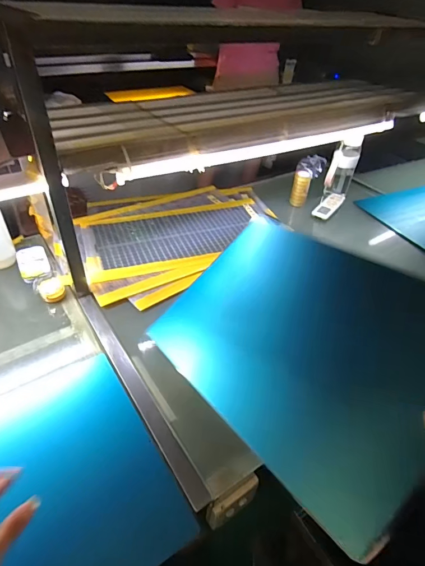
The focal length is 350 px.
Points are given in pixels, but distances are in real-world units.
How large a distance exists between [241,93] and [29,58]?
0.682 meters

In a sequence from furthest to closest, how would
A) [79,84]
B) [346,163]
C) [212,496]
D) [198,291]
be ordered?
[79,84] > [346,163] > [198,291] > [212,496]

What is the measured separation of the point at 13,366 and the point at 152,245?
0.436 meters

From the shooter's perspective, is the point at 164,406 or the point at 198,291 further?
the point at 198,291

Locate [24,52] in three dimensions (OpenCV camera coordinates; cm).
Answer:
(-26.4, -32.2, 49.3)

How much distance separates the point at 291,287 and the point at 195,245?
10.94 inches

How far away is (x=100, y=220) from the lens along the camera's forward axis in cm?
101.1

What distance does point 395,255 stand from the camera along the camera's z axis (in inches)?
56.29

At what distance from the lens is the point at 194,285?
0.779m

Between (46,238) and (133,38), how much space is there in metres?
1.203

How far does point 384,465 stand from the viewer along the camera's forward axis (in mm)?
756

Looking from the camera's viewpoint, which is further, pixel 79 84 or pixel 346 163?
pixel 79 84

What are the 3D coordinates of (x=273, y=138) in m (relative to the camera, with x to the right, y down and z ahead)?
(0.148, -0.348, 0.846)

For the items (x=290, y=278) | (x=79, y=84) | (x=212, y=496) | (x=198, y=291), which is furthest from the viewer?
(x=79, y=84)

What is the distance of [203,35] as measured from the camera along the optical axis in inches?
67.95

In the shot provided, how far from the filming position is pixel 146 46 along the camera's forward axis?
1.684 metres

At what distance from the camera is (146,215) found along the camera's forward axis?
1.056 m

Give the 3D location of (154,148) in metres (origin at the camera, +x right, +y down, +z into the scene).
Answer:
(-0.112, -0.260, 0.681)

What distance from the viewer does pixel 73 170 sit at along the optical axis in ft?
2.048

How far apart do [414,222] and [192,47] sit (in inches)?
54.54

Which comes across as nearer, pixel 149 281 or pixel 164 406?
pixel 164 406

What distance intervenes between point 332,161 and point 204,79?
1124mm

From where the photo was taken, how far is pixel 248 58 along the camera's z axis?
1.773m
